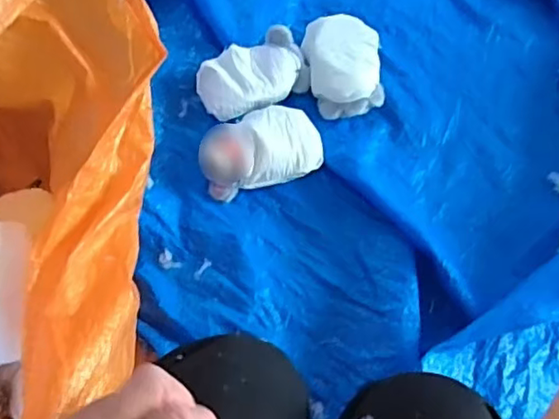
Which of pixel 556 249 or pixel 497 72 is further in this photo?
pixel 497 72

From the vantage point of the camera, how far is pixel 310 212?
924mm

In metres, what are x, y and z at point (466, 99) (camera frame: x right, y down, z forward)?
(0.310, -0.183, 1.020)

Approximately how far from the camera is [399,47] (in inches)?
41.67

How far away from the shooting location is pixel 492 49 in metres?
1.062

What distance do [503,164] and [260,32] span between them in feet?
1.511

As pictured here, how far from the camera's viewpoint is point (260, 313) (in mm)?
825

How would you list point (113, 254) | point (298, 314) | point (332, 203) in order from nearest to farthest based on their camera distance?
point (113, 254), point (298, 314), point (332, 203)

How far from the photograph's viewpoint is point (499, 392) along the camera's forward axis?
72.9 centimetres

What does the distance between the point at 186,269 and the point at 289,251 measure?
150 millimetres

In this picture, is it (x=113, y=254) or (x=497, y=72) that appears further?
(x=497, y=72)

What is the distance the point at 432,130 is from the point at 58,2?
59.1 cm

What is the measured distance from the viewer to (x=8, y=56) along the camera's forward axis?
79.5 centimetres

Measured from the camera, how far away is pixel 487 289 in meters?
0.824

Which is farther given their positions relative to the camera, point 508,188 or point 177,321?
point 508,188

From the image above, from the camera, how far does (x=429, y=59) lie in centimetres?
105.7

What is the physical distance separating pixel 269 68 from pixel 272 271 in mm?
333

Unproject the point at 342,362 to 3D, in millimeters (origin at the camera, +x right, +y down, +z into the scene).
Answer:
(81, 198, 791)

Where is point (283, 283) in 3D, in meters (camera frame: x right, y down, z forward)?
(0.005, 0.103, 0.846)

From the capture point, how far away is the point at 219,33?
3.412ft

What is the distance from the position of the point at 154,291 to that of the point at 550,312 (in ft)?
1.642

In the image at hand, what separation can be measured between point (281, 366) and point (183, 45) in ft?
2.434

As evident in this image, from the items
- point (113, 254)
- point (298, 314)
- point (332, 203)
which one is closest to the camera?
point (113, 254)
